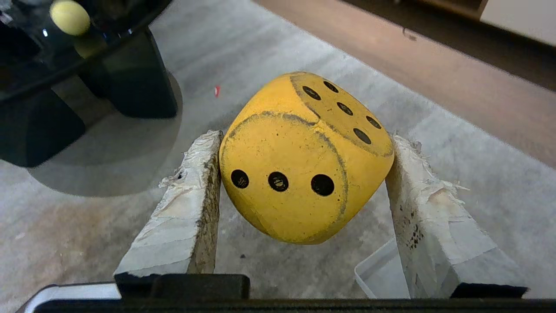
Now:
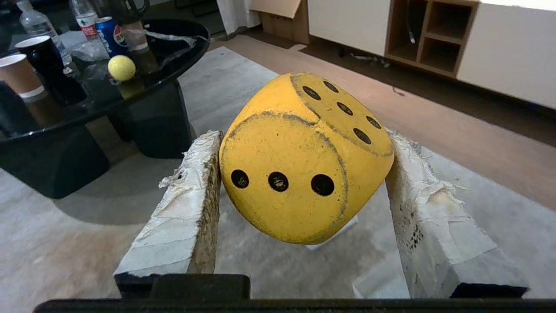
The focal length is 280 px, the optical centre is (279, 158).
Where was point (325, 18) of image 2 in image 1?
out of view
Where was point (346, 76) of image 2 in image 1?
[349, 14]
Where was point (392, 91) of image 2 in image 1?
[402, 34]
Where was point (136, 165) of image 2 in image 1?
[116, 126]
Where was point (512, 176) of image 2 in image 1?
[531, 139]
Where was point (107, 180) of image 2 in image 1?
[84, 145]
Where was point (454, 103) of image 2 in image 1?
[472, 49]
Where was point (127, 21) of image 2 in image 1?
out of view
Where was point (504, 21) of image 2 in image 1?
out of view
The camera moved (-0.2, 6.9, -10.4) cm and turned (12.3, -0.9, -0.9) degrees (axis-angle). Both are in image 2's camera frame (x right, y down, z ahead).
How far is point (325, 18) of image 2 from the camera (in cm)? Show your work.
Same point in image 1: out of view, so can't triangulate
Depth ≈ 162.1 cm
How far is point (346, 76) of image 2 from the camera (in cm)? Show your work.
Same point in image 1: (349, 14)
Lens distortion: small
With the camera's turn undone = (349, 14) rotated by (-12.3, 0.9, 0.9) degrees = (350, 84)
Disparity in y = 84 − 76 = 8 px, too small to triangulate
Depth ≈ 154.1 cm
